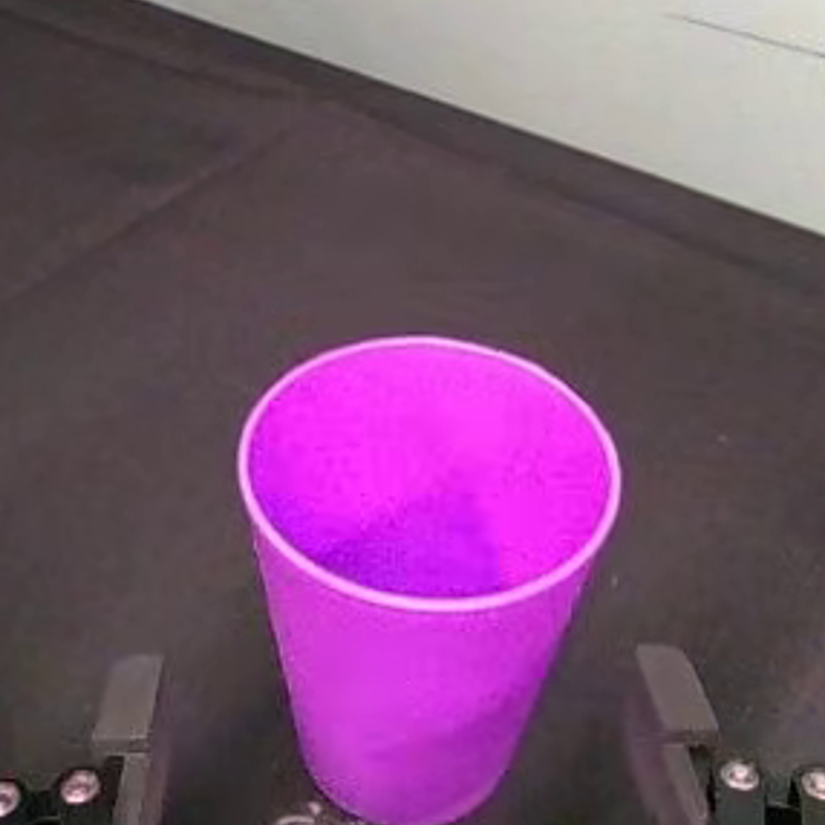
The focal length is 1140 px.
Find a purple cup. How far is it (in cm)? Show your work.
Location: (425, 480)
Edges: (306, 759), (483, 346)
Size in the image = √((483 − 306)² + (759 − 346)²) = 449 px
True size ≈ 8.8 cm
Distance from the camera = focal length × true size / size in the image = 1140 × 8.8 / 449 = 22.3 cm
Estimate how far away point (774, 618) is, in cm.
26.5
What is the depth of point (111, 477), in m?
0.300
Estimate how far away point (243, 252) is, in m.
0.383
